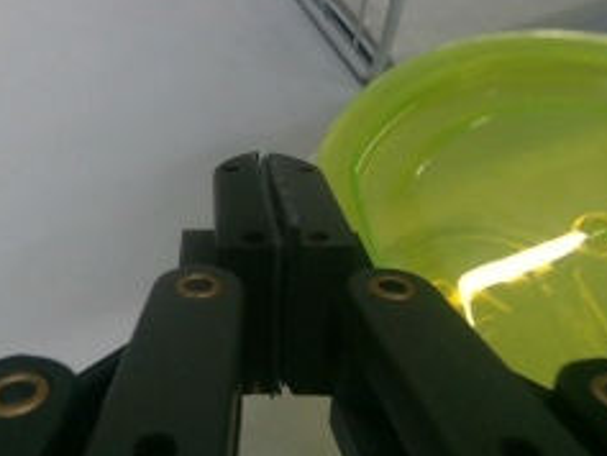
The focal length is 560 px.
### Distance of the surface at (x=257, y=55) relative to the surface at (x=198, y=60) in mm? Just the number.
22

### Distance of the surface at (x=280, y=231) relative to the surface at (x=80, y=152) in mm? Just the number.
116

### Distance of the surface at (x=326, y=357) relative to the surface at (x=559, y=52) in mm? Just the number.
126

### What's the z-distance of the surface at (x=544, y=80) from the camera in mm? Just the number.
173

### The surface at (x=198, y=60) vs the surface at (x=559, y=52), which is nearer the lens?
surface at (x=559, y=52)

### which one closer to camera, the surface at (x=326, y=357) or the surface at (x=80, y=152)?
surface at (x=326, y=357)

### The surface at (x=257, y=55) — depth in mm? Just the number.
206

